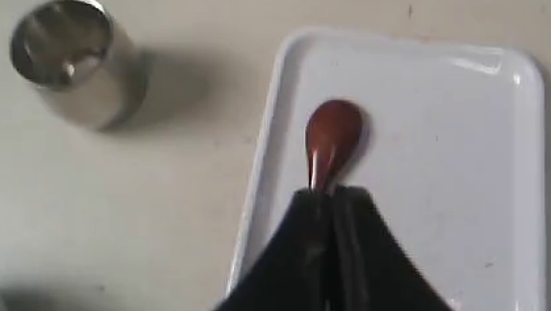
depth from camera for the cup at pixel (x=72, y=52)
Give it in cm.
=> 46.8 cm
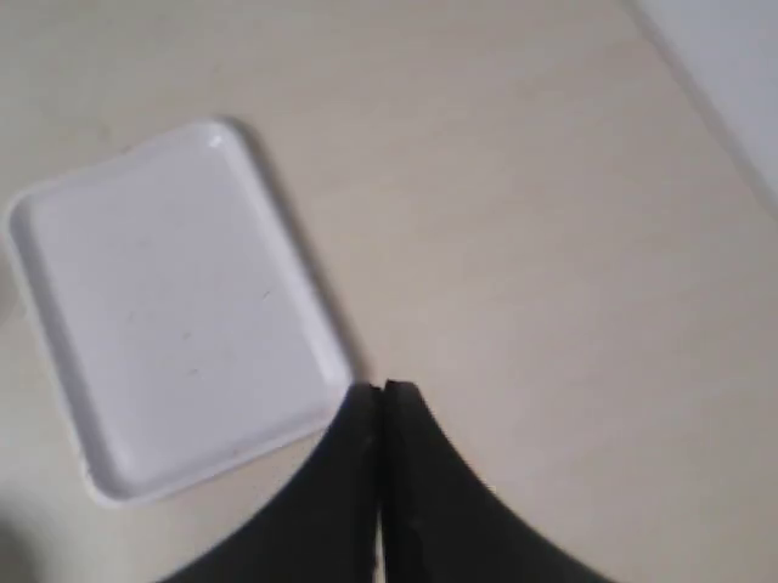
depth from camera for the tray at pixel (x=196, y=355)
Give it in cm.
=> 43.5 cm
